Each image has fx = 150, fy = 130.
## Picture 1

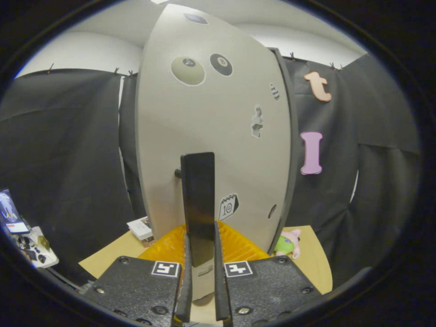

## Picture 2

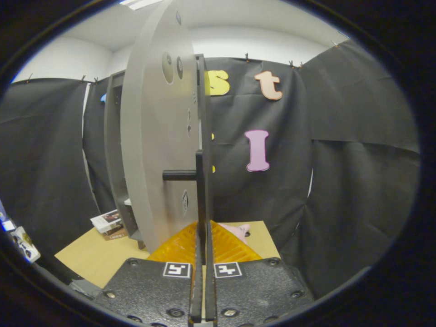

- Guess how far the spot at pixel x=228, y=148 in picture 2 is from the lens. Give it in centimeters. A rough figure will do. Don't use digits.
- Ninety-eight centimetres
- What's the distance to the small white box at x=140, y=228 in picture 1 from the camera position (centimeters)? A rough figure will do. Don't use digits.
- Sixty-three centimetres
